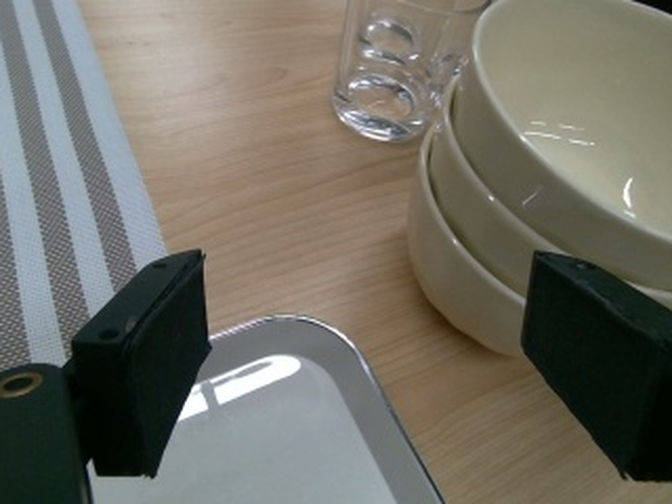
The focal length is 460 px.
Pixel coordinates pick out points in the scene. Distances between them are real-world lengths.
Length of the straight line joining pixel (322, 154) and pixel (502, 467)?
Straight-line distance, pixel (322, 154) to pixel (502, 467): 17.9 cm.
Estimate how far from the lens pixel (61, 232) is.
As far as I can tell, pixel (61, 232) is 19.9 cm from the camera.
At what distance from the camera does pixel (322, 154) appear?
In this image, the depth of pixel (322, 154) is roughly 26.2 cm.
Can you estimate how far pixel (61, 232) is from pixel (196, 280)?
Going straight from pixel (196, 280) to pixel (61, 232) covers 14.5 cm.
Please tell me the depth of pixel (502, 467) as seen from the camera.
Along the camera's viewing axis, pixel (502, 467) is 18.0 cm out.
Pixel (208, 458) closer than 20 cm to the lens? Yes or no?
yes
